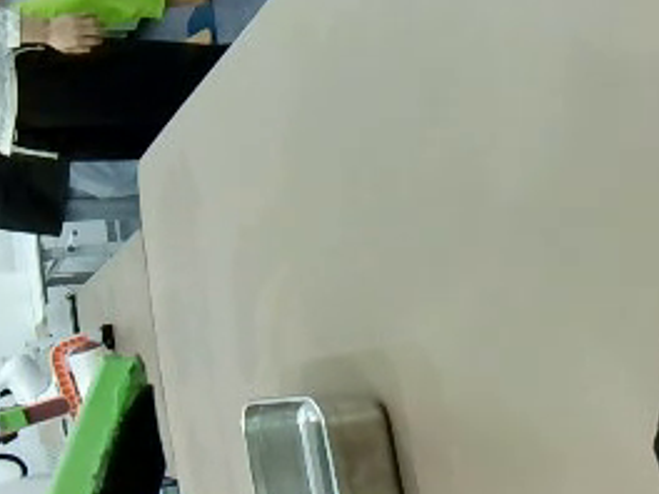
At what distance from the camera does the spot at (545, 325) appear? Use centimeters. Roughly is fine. 48 cm.
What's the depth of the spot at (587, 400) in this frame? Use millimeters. 456 mm.
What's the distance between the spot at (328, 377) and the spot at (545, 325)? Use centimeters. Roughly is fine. 29 cm.
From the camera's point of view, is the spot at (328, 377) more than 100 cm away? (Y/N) N.
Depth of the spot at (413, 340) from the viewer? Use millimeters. 614 mm.
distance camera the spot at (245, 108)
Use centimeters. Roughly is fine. 87 cm.
